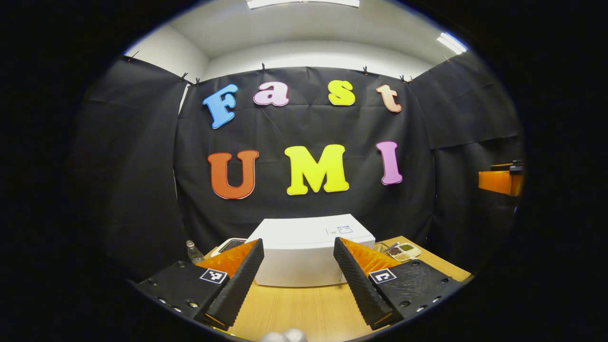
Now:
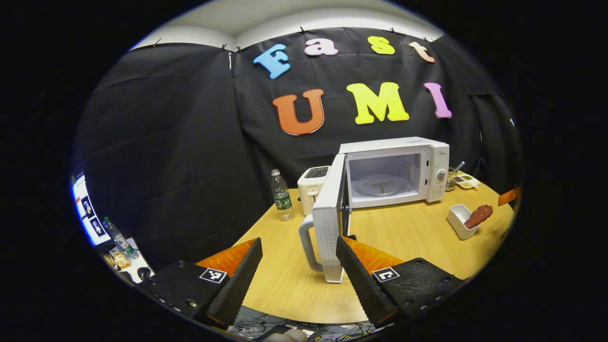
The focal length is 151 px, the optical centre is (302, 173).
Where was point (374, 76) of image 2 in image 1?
[319, 136]
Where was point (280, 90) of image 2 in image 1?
[218, 143]
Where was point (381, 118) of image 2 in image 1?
[316, 188]
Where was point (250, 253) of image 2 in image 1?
on the gripper
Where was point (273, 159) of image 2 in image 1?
[204, 218]
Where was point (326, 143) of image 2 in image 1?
[254, 211]
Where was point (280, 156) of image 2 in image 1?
[209, 217]
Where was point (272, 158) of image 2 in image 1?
[203, 216]
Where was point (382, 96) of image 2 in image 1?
[322, 163]
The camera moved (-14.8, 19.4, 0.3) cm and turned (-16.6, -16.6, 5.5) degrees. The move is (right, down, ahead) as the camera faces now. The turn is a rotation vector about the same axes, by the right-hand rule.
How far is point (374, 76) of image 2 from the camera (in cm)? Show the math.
In image 1: (319, 136)
Lens distortion: too large to triangulate
Depth by eye ≈ 64.7 cm
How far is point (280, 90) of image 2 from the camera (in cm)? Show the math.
In image 1: (218, 143)
Lens distortion: too large to triangulate
Depth by eye ≈ 77.7 cm
